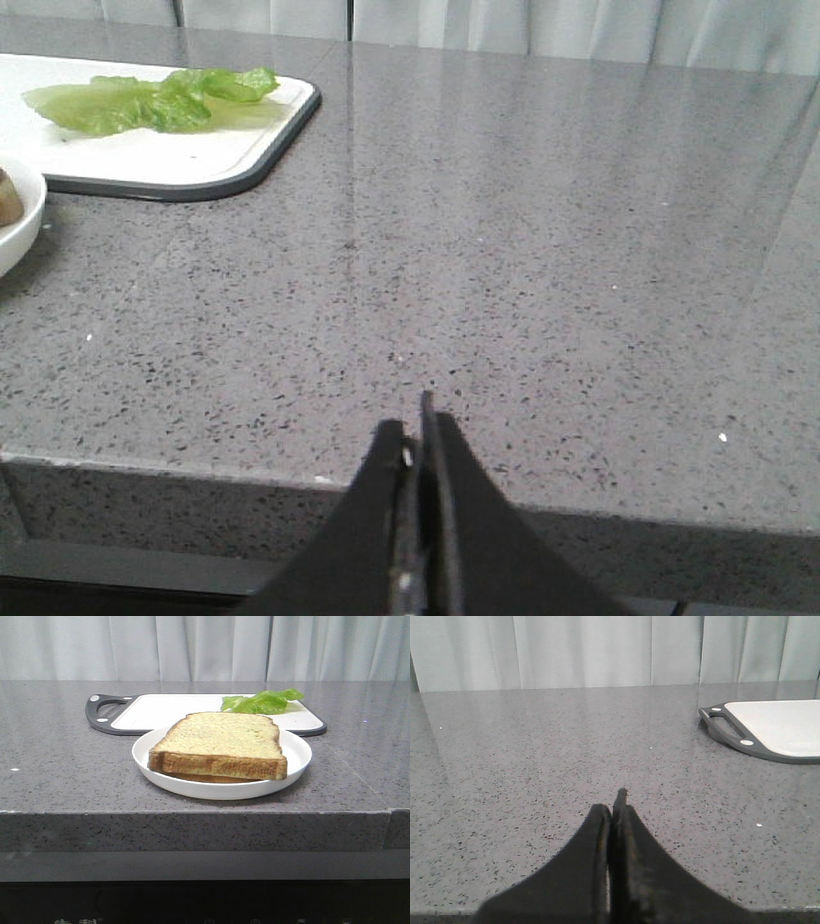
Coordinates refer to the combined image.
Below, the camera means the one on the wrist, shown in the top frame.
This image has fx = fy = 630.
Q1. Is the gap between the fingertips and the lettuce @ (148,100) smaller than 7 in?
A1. no

